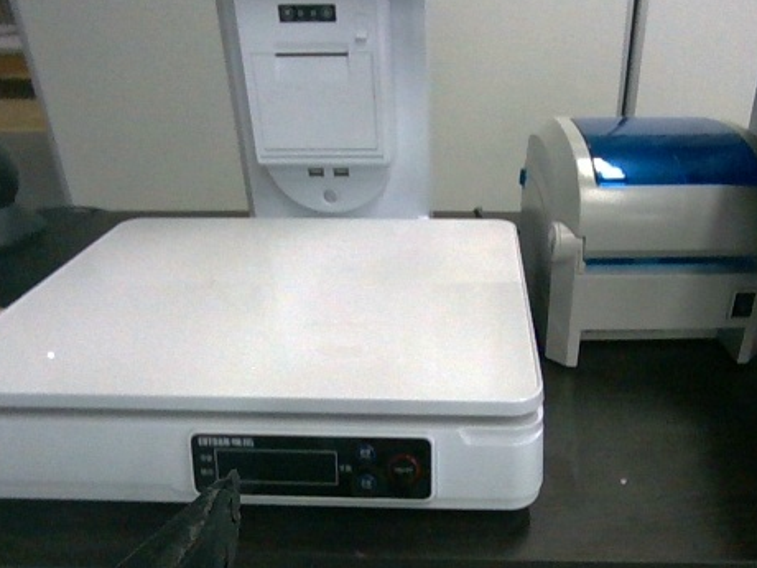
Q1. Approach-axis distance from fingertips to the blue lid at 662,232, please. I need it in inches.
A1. 15.2 inches more.

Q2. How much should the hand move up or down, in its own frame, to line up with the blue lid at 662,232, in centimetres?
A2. It's 10.0 centimetres down.

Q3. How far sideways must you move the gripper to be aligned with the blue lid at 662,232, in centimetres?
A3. For the blue lid at 662,232: 14.6 centimetres right.

